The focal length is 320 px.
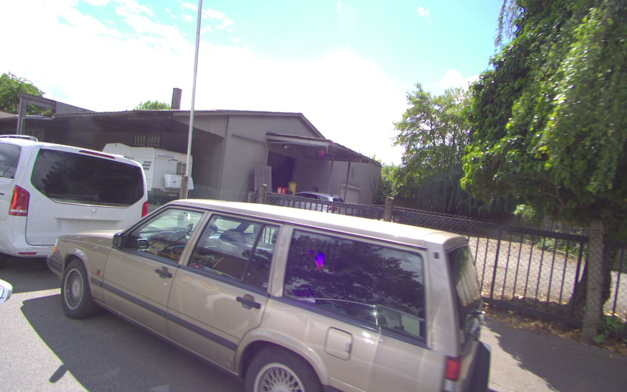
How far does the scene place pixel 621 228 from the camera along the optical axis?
465 cm

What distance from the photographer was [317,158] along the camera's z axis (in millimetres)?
22996

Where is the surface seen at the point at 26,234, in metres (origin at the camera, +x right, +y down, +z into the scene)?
(-3.77, 0.37, 4.22)

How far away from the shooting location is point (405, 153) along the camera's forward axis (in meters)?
35.5

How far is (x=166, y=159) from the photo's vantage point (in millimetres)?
16081

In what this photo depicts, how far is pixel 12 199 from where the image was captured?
163 inches

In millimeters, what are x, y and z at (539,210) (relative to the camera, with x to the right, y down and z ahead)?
(3618, 83, 5178)

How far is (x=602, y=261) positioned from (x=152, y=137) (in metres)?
22.5

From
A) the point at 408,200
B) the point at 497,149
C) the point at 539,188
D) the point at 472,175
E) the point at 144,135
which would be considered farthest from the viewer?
the point at 408,200

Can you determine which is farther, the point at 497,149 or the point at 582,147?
the point at 497,149

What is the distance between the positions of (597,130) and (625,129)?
214mm

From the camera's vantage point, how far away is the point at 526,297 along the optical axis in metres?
5.56

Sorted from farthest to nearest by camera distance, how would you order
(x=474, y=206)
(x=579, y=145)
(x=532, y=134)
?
(x=474, y=206)
(x=532, y=134)
(x=579, y=145)

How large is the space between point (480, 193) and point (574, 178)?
6.46ft

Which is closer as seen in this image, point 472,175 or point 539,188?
point 539,188

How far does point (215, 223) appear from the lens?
2737mm

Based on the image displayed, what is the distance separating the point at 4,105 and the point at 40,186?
219 feet

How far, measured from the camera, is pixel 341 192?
29.0 meters

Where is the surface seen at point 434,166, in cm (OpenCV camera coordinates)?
(1131, -350, 3051)

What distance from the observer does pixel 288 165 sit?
22443 mm

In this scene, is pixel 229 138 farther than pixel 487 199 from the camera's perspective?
Yes

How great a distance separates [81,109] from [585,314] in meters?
22.4

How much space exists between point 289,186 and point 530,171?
1880cm
